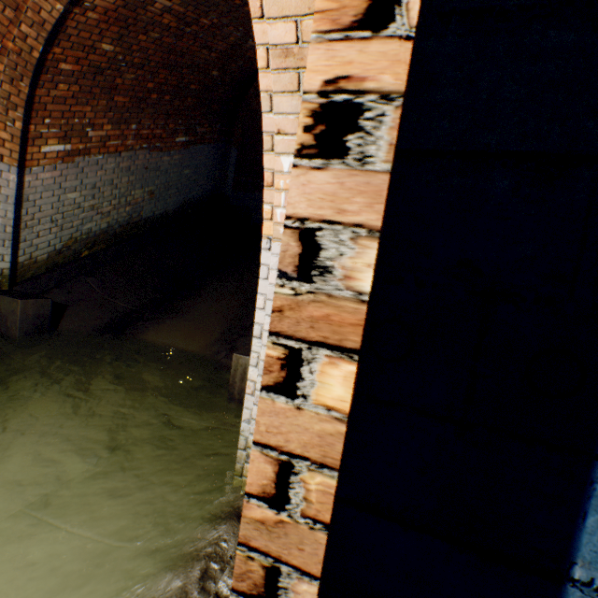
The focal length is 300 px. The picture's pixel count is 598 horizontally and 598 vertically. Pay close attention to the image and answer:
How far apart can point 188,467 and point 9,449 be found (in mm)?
1456

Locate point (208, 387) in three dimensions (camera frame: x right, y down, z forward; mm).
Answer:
(-972, 952, 3225)

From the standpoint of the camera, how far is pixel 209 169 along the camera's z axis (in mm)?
7711

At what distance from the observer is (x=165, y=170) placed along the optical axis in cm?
632

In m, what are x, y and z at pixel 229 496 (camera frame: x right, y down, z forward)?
(-0.39, 1.10, 1.66)

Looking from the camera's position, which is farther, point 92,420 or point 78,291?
point 78,291

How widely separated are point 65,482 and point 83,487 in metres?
0.14

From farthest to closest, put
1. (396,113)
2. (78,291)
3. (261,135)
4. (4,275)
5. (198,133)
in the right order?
(261,135) > (198,133) > (78,291) > (4,275) > (396,113)

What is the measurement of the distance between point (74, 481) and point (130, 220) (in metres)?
4.96

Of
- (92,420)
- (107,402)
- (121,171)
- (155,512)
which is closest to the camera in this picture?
(155,512)

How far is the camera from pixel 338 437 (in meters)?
0.55

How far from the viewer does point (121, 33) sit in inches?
171

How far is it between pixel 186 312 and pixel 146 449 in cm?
260

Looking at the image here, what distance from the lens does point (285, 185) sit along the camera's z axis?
4.51 ft

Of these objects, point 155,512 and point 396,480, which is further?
point 155,512

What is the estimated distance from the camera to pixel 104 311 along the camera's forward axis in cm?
444

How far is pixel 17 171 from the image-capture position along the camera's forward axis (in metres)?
3.76

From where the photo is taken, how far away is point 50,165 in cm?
429

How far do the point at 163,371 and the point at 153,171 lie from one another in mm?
4418

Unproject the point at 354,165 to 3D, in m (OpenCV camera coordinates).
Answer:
(0.10, -0.23, 0.52)

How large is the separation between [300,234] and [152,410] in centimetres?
323

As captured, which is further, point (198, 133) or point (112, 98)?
point (198, 133)

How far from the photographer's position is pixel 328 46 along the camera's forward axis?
528mm
